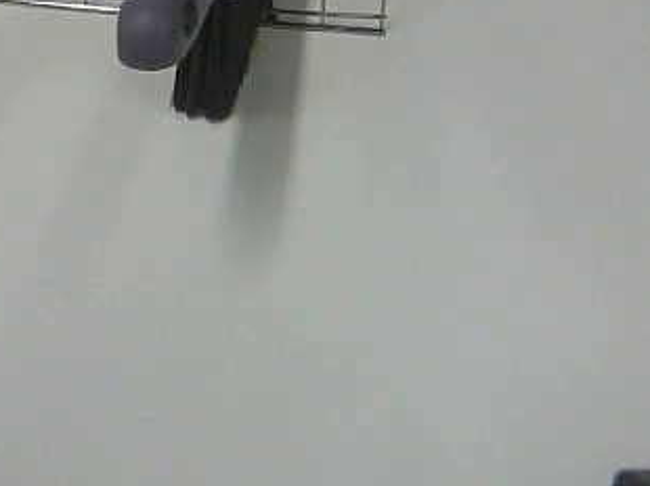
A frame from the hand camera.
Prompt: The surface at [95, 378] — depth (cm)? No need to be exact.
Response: 45 centimetres

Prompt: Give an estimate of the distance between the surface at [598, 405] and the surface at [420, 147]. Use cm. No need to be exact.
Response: 18 centimetres

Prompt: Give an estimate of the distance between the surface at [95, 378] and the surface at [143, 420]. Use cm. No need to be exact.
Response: 3 centimetres

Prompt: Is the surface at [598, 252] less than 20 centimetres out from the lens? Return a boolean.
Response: false

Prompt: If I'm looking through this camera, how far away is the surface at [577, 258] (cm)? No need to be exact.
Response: 52 centimetres

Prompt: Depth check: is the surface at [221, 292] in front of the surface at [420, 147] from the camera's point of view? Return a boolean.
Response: true

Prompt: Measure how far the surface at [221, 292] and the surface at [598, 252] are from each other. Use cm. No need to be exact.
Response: 19 centimetres

